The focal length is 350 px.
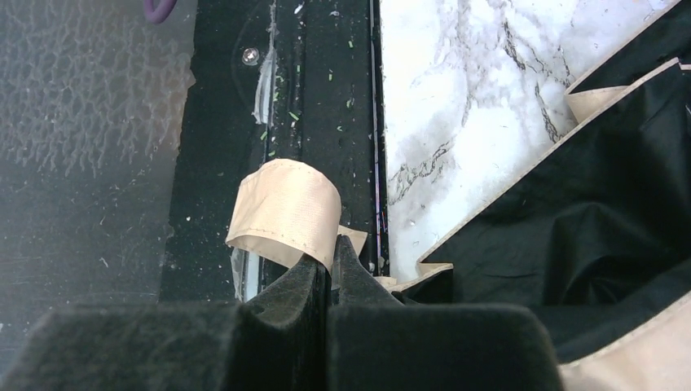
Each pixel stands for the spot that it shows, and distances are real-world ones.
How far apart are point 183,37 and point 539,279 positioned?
0.26m

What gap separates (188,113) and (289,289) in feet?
0.60

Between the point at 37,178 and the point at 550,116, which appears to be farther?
the point at 37,178

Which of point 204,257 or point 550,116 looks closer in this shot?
point 550,116

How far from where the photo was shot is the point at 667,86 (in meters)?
0.13

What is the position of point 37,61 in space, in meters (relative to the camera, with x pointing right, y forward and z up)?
(-0.259, 0.292, 0.114)

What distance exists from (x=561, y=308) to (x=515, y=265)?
23 millimetres

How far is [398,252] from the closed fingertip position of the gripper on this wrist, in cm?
3.6

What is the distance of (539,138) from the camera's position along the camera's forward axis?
164 millimetres

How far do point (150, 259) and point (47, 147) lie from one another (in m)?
0.14

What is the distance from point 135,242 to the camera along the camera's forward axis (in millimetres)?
212

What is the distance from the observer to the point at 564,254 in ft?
0.47

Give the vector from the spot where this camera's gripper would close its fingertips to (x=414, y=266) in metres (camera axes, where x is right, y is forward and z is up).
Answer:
(0.036, 0.015, -0.013)

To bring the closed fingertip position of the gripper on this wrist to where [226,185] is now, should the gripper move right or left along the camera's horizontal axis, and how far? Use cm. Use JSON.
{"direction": "left", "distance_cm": 6.4}

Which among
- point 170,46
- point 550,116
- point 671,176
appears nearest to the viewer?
point 671,176

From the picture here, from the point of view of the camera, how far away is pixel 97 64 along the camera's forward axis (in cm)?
26.8

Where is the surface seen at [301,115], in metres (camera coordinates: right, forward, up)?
(-0.026, 0.204, 0.048)

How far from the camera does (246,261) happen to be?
0.613 ft

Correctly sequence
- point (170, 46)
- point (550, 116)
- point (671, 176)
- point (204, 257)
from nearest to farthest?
point (671, 176) → point (550, 116) → point (204, 257) → point (170, 46)

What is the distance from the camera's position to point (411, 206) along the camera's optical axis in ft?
0.56

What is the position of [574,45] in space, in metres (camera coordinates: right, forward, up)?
(0.111, 0.171, 0.075)

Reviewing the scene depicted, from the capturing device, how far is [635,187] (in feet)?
0.44

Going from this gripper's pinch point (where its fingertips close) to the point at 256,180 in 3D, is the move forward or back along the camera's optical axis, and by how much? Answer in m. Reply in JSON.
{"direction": "back", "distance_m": 0.021}

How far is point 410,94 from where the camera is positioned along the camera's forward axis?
189mm

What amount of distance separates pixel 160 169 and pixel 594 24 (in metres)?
0.25

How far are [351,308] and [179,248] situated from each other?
0.638 ft

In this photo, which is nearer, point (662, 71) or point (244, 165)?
point (662, 71)
